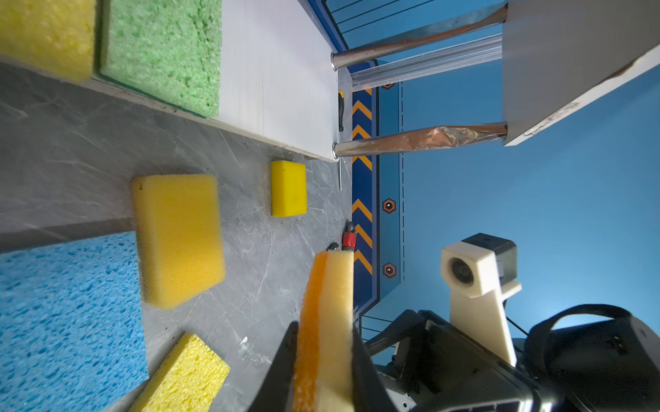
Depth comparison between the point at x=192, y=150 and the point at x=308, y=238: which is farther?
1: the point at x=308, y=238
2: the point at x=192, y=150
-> 1
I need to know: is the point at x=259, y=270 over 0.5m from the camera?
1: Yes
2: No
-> 2
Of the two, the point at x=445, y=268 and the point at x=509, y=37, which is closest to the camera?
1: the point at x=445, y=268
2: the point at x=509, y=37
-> 1
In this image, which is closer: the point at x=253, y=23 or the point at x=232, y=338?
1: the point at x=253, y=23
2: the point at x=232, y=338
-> 1
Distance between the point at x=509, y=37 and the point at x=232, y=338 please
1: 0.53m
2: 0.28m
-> 1
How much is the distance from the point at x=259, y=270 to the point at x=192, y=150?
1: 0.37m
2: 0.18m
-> 2
